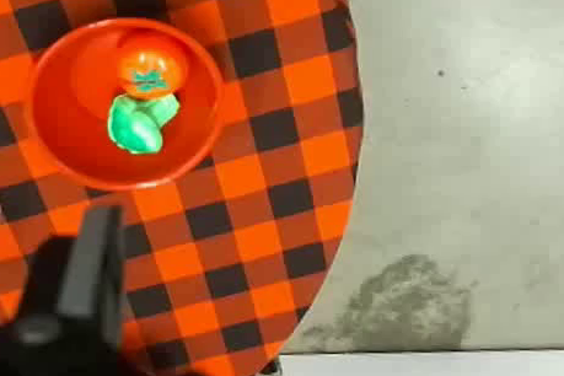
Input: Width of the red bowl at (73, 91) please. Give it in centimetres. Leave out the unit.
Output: 15.5
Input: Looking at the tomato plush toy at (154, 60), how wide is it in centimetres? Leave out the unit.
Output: 5.7
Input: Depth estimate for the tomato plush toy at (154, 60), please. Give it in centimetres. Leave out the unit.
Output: 73.1
